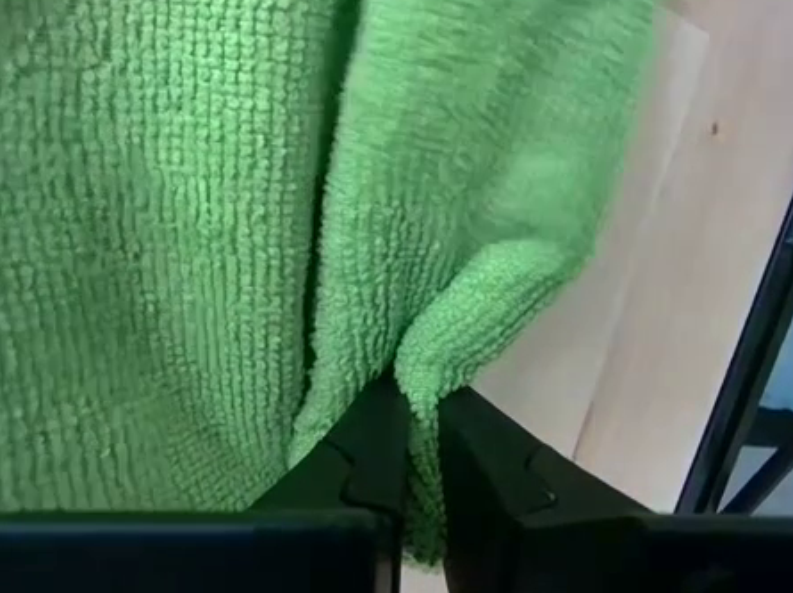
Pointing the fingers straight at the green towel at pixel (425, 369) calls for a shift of 1 mm left and 10 mm up.
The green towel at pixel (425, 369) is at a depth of 100 mm.
